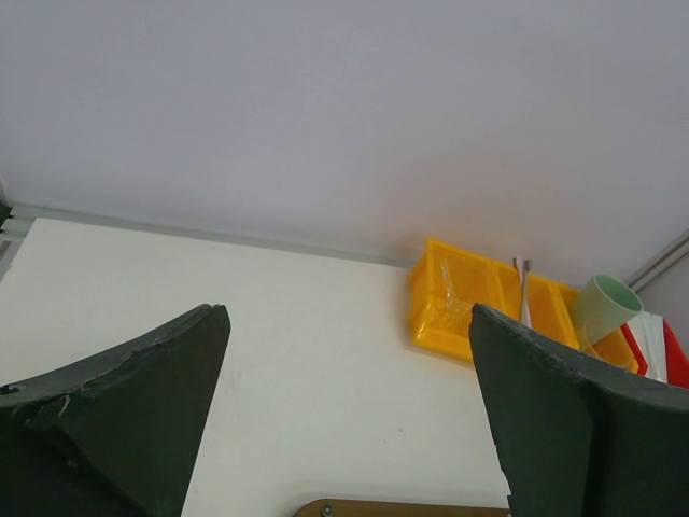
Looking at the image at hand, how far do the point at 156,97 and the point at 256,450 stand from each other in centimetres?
42.9

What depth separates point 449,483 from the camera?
0.503m

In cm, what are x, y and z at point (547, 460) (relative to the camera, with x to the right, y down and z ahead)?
(4.4, 4.3, 9.0)

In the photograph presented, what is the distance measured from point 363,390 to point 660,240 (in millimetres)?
712

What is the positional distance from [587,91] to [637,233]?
1.262 feet

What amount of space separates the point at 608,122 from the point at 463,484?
547 millimetres

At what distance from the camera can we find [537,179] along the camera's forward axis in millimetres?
680

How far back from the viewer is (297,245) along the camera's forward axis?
71.0 centimetres

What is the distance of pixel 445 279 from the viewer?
0.681m

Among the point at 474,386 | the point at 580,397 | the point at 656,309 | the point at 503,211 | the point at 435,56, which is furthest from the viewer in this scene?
the point at 656,309

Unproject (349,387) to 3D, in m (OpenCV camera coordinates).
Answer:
(0.006, 0.161, 0.547)

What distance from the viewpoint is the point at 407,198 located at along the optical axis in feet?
2.213

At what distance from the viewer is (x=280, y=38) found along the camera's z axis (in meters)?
0.476

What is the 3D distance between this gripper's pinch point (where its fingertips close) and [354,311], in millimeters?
493

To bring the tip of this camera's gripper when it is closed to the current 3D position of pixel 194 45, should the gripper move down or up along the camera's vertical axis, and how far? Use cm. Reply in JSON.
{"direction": "up", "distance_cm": 26.2}

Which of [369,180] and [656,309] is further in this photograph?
[656,309]

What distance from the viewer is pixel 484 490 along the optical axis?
1.678 feet

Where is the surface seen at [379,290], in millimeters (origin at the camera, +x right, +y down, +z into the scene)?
(56, 45, 687)

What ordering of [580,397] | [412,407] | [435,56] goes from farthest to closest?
1. [412,407]
2. [435,56]
3. [580,397]

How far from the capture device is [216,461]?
0.437m

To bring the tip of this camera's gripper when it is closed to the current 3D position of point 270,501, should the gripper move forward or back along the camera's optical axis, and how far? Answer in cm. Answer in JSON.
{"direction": "forward", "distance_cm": 27.8}

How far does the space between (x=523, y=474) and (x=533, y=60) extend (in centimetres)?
56.7

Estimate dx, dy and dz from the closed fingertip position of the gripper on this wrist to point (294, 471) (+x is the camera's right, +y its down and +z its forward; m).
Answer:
(-0.055, 0.208, 0.306)

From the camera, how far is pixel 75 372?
0.085m

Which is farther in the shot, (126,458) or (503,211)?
(503,211)

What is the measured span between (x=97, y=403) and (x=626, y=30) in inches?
26.51

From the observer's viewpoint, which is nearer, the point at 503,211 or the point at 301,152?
the point at 301,152
